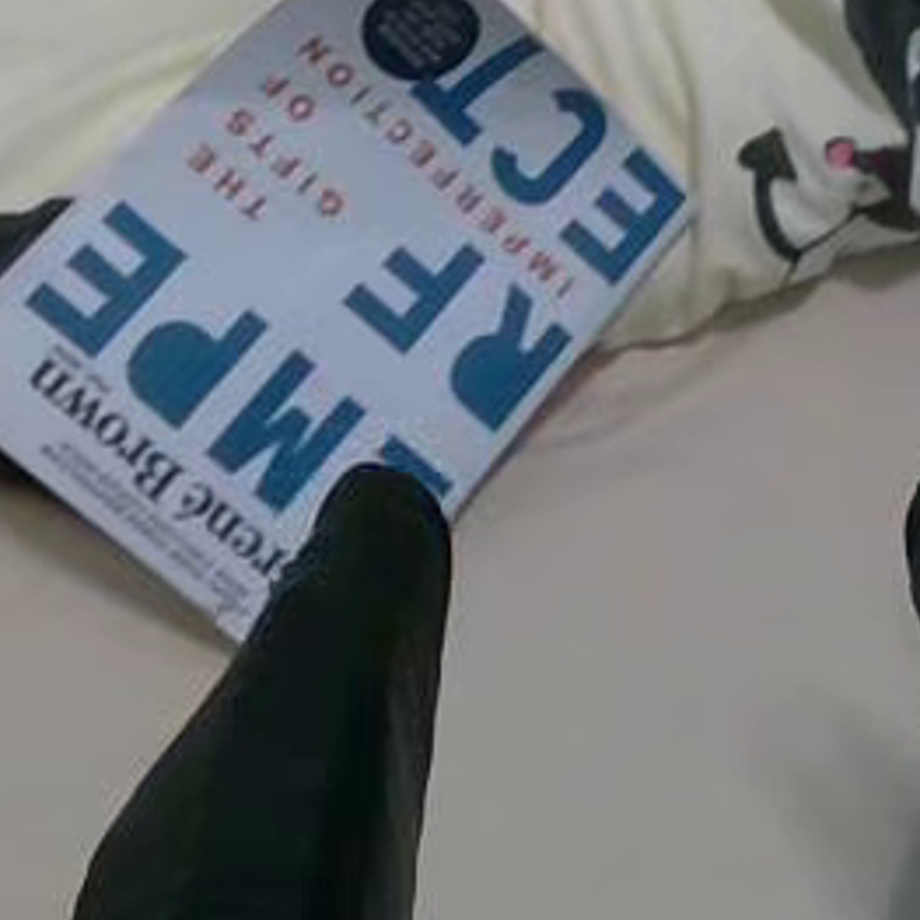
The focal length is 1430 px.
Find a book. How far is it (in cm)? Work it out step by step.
Location: (362, 267)
Edges: (98, 527), (551, 51)
Span in the image = √((551 - 98)² + (527 - 51)²) = 657 px
True span ≈ 18.5 cm
Distance = focal length · true span / span in the image = 1430 · 18.5 / 657 = 40.3 cm
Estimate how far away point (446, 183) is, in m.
0.426
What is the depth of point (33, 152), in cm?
46.9
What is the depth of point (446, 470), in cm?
42.1
